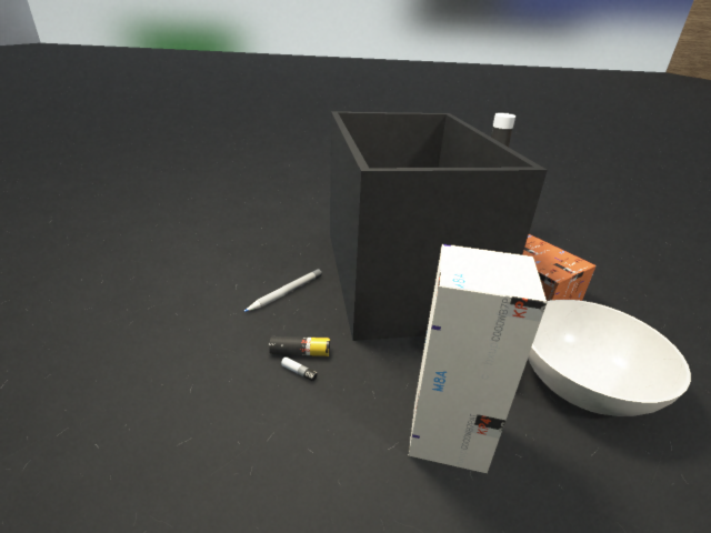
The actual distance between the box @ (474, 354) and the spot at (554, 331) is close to 10.3 inches.
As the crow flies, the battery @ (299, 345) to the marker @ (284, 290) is 5.1 inches.
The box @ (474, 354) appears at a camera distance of 12.0 inches.
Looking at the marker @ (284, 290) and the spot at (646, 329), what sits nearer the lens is the spot at (646, 329).
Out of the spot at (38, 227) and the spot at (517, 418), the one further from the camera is the spot at (38, 227).
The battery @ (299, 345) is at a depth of 18.8 inches.
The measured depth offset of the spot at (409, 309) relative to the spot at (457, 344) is 7.8 inches.
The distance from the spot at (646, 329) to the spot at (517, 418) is 7.6 inches.
